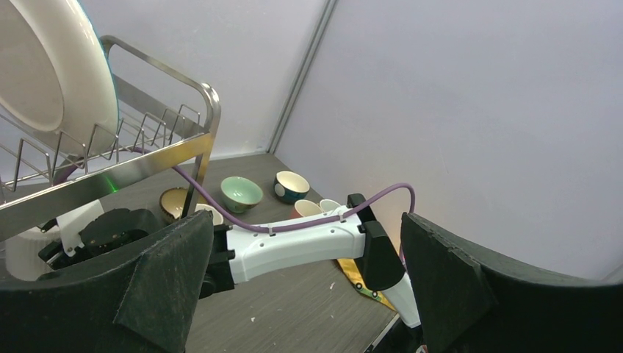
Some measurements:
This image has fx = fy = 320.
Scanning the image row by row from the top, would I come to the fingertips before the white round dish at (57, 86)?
no

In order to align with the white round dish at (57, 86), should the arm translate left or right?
left

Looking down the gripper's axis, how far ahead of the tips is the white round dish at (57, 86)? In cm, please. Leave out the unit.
14.5

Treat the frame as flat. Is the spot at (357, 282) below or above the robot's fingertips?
below

